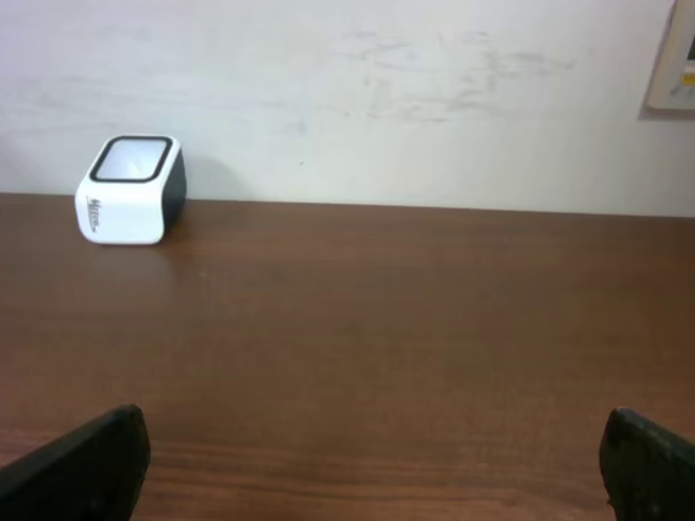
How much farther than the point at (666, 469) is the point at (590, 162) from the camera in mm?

About 520 millimeters.

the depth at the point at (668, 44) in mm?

About 512 millimeters.

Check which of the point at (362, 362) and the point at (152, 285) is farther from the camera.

The point at (152, 285).

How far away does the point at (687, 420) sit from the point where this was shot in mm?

About 307 millimeters.

